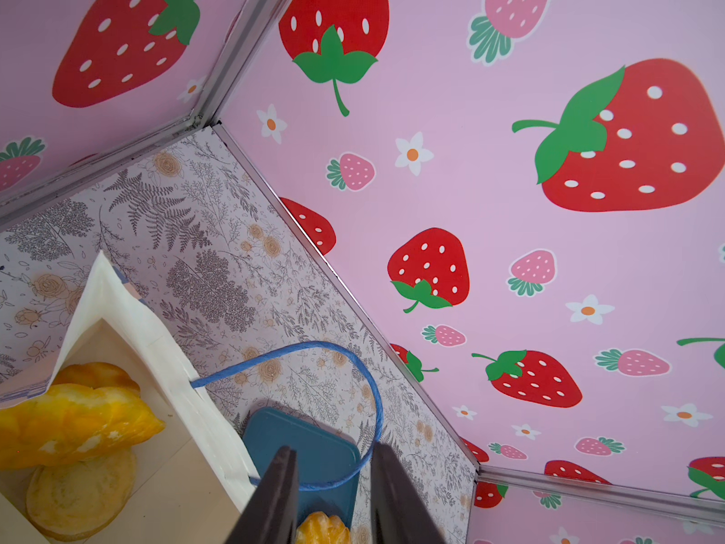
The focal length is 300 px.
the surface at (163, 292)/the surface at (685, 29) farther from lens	the surface at (163, 292)
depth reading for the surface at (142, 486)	34.7 centimetres
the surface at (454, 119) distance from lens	43.9 centimetres
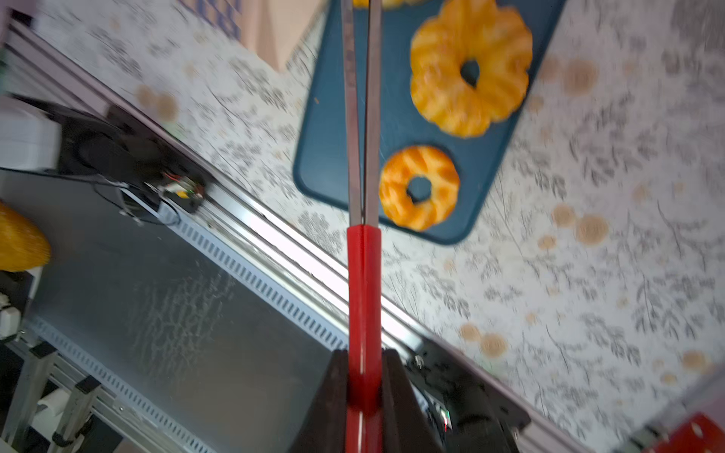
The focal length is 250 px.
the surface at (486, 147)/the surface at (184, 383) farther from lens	the surface at (184, 383)
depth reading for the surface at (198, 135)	40.8 centimetres
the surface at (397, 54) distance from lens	33.7 centimetres
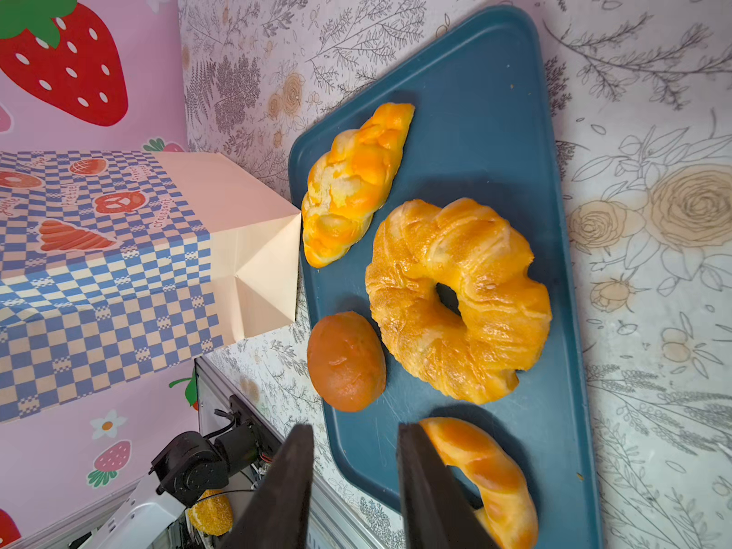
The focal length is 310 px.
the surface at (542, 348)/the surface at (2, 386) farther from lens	the surface at (2, 386)
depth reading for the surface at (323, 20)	32.4 centimetres
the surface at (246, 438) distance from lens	52.7 centimetres
